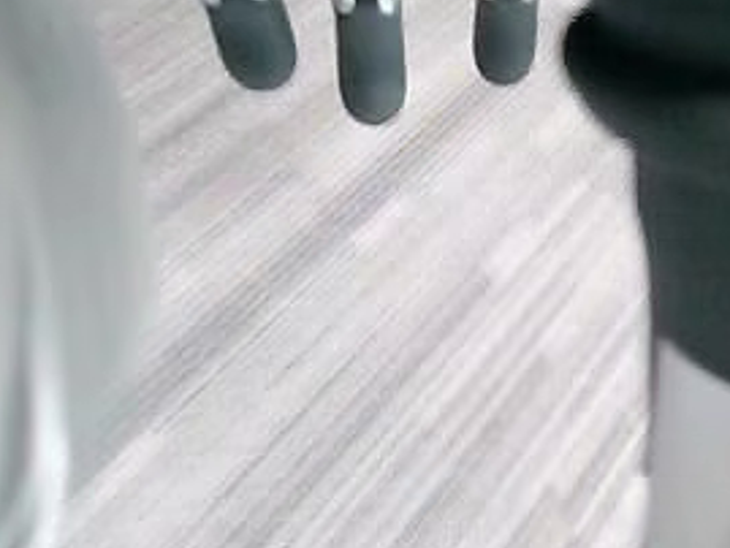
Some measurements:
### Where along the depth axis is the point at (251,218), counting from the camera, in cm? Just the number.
67.4

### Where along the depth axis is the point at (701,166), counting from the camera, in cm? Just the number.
7.1

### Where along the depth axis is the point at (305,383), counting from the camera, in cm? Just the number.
69.1

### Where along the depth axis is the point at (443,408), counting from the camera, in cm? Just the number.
75.6

